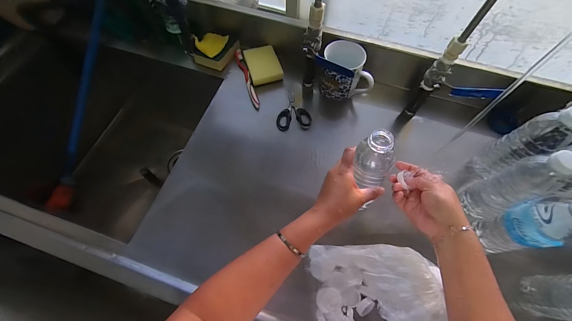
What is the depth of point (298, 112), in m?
0.616
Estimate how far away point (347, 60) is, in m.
0.540
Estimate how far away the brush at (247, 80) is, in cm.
65.3
